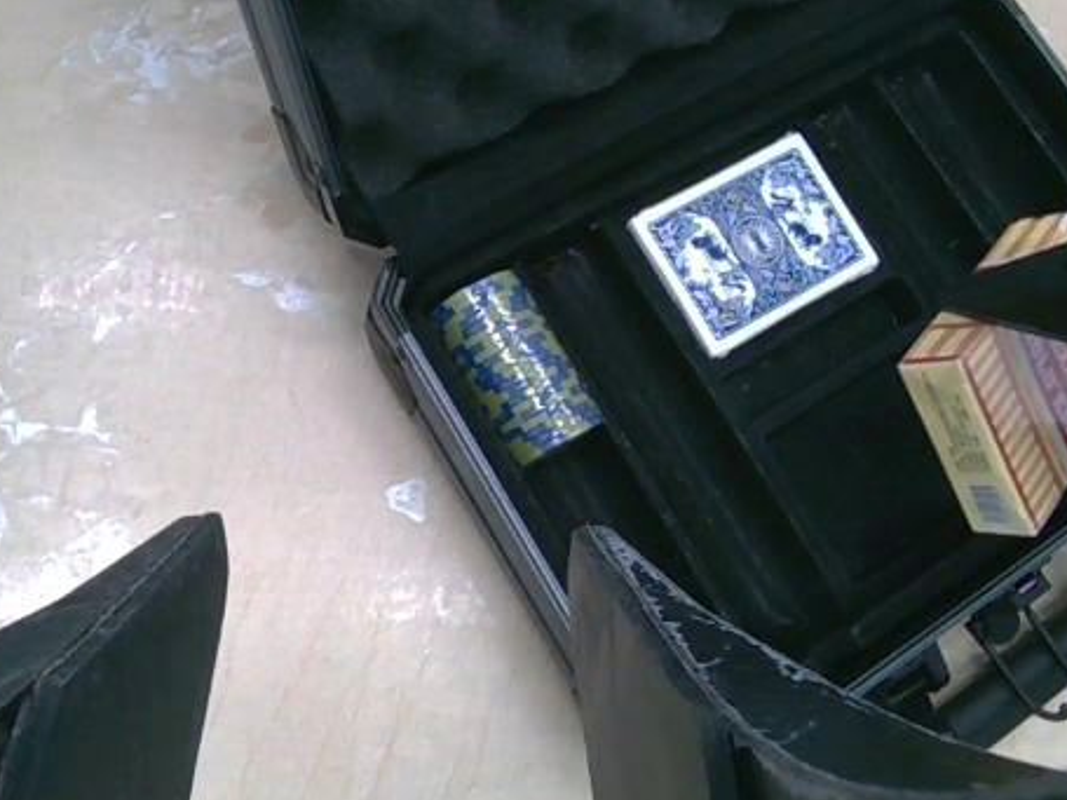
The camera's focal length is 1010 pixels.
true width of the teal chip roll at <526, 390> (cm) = 4
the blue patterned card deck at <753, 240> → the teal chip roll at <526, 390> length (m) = 0.13
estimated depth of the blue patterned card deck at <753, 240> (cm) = 41
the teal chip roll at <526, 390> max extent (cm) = 7
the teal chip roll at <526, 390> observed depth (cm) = 36
